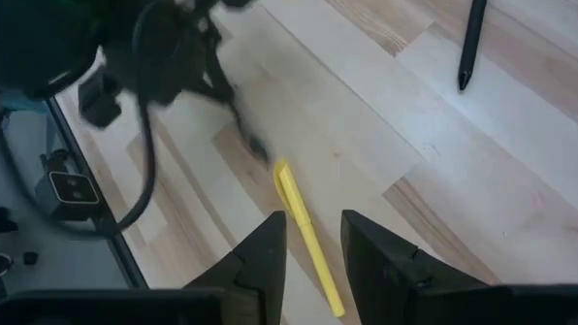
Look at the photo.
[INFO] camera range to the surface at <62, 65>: 14.9 cm
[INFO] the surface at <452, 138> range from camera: 24.4 cm
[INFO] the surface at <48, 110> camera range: 42.2 cm
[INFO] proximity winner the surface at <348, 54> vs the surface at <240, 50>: The surface at <348, 54>
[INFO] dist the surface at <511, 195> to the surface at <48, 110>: 53.5 cm
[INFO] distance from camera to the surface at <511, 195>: 22.3 cm
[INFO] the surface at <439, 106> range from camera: 25.2 cm
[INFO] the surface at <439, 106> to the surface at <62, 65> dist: 25.1 cm
